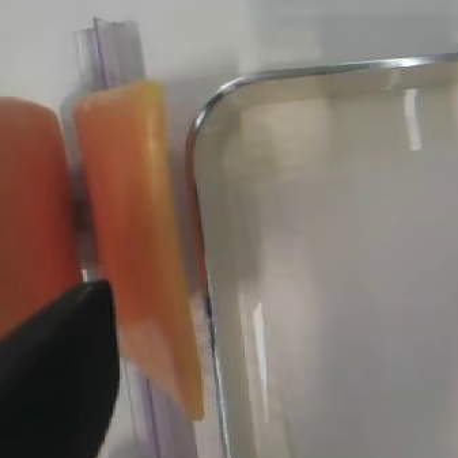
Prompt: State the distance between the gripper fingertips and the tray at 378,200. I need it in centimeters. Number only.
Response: 13.4

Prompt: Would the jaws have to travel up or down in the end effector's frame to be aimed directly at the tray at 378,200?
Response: down

